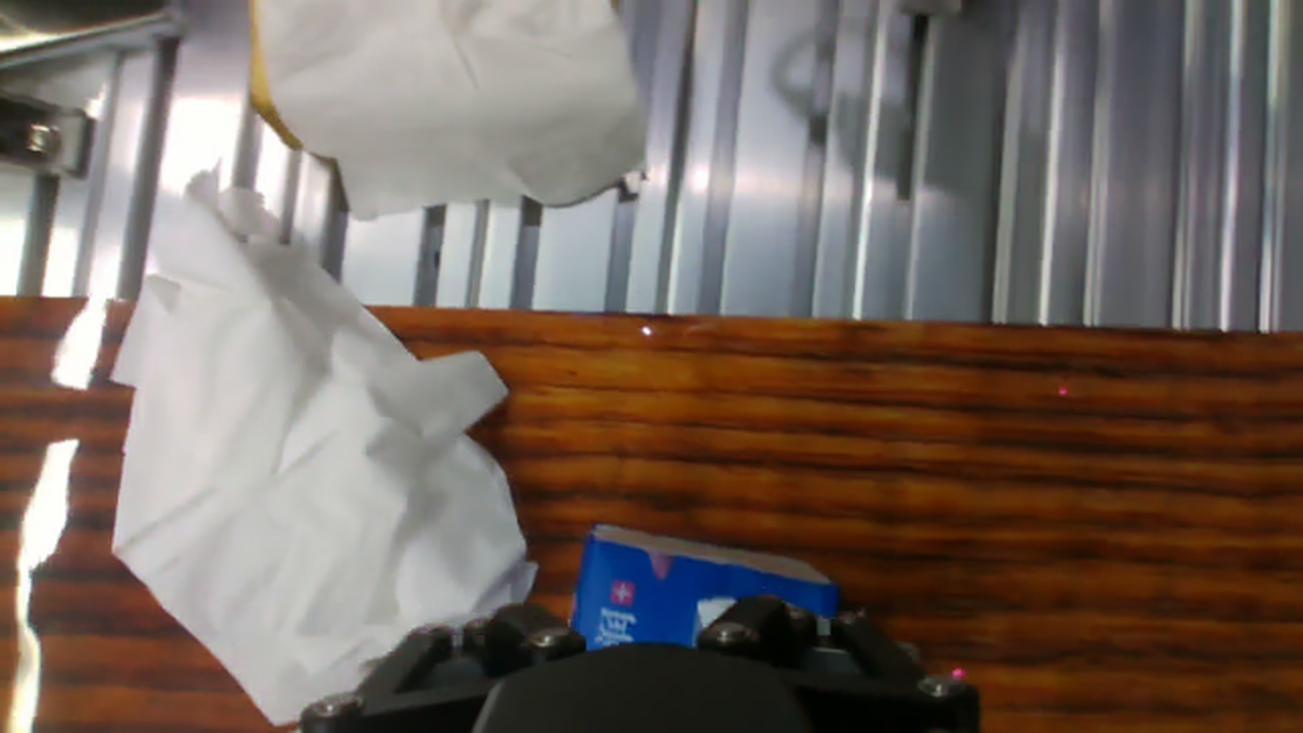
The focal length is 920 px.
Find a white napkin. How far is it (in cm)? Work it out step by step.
Location: (318, 530)
Edges: (149, 587), (402, 348)
Size in the image = √((402 − 149)² + (587 − 348)²) = 348 px
Actual size ≈ 13.5 cm
Distance = focal length × actual size ÷ size in the image = 920 × 13.5 ÷ 348 = 35.7 cm
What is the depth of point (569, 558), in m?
0.373
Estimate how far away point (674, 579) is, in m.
0.328
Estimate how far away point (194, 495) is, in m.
0.361
